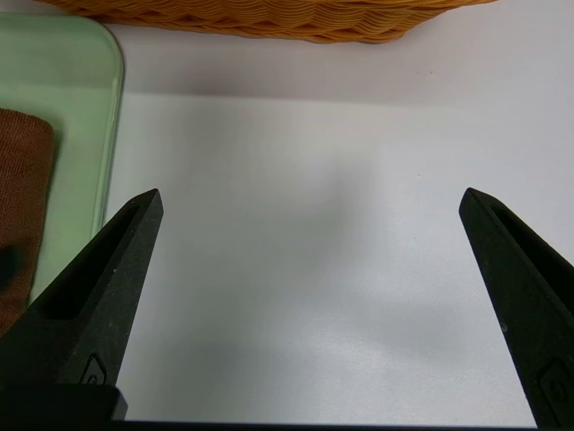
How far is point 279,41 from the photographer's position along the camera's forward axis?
253mm

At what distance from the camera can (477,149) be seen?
0.789 ft

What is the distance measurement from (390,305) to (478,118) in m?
0.128

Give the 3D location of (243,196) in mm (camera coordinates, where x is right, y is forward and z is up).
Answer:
(-27, 236, 12)

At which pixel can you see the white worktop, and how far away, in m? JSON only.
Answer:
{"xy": [310, 239], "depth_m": 0.232}

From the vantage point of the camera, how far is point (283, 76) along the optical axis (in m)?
0.249

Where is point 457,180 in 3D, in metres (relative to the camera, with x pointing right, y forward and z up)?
(0.103, 0.237, 0.021)

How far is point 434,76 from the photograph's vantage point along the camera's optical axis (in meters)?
0.248

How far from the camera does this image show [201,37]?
25.3 centimetres

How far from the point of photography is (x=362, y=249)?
0.231m

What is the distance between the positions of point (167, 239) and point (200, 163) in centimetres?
5.1

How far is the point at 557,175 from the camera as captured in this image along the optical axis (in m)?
0.238

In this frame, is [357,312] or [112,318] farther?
[357,312]

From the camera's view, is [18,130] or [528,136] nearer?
[18,130]

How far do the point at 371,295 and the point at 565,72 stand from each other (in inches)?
7.39

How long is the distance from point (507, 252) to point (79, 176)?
234 millimetres

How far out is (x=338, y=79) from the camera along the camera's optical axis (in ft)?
0.815

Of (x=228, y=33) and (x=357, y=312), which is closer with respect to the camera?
(x=357, y=312)
